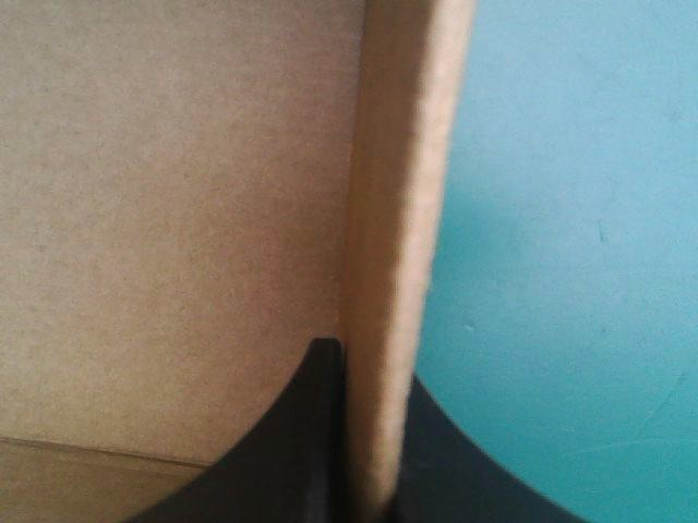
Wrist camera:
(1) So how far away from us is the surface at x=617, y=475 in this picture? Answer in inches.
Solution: Approximately 7.0 inches.
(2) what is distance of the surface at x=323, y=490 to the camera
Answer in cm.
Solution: Approximately 6.7 centimeters.
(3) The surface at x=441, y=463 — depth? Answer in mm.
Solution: Approximately 73 millimeters.
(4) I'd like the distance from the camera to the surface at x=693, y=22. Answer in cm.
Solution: Approximately 14.2 centimeters.
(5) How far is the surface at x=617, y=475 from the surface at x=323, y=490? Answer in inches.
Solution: Approximately 6.0 inches.
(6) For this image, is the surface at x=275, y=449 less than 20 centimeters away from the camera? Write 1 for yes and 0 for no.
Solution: 1
